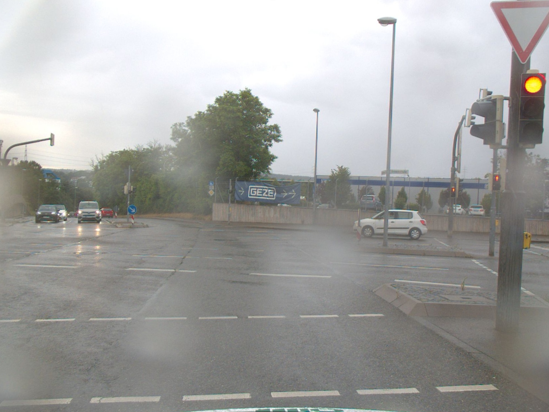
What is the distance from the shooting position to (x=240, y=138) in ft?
157

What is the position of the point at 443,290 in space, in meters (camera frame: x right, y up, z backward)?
(2.78, -1.33, -9.13)

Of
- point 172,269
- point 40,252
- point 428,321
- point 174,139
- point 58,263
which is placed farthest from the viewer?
point 174,139

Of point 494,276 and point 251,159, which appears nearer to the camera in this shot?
point 494,276

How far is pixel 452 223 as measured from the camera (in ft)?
105

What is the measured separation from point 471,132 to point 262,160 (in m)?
43.5

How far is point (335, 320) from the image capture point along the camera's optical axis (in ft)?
24.1

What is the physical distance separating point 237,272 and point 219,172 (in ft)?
121

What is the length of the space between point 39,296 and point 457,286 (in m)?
7.73

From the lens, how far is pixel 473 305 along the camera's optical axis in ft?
26.6

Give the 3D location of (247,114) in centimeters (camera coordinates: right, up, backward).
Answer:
(-237, 767, -4886)

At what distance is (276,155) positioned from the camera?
162 feet

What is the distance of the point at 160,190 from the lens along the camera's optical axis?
79655 mm

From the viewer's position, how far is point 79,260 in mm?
14472

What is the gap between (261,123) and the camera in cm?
5255

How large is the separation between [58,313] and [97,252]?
9.96 metres

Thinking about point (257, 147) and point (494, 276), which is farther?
point (257, 147)

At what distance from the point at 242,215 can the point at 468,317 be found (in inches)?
1488

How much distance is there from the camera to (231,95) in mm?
48729

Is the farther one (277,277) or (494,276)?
(494,276)

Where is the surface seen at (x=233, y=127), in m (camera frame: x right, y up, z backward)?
(-3.54, 6.46, -47.58)

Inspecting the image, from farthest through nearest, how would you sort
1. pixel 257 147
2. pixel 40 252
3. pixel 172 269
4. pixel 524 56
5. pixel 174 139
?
1. pixel 174 139
2. pixel 257 147
3. pixel 40 252
4. pixel 172 269
5. pixel 524 56

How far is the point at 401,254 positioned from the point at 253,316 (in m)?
11.8
